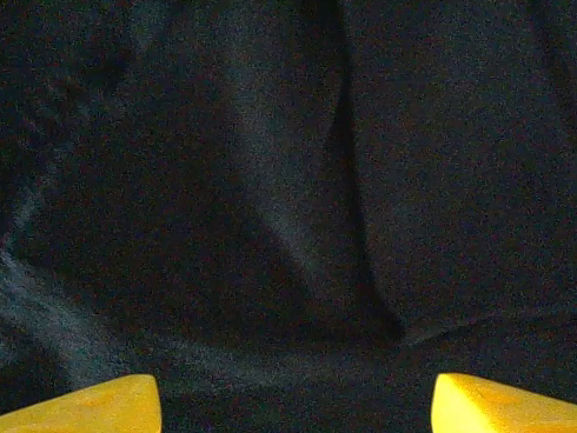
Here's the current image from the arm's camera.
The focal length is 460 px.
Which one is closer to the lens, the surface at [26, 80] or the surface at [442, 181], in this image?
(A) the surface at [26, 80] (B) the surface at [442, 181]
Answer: (A)
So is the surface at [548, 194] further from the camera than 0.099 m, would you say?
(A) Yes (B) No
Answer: (A)
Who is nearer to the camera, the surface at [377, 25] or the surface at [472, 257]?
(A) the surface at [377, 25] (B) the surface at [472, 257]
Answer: (A)
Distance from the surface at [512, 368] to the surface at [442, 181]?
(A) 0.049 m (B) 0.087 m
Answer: (B)
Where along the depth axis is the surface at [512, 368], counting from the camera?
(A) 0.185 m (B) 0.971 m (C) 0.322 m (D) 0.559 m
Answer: (A)
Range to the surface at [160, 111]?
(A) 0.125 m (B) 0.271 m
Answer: (A)
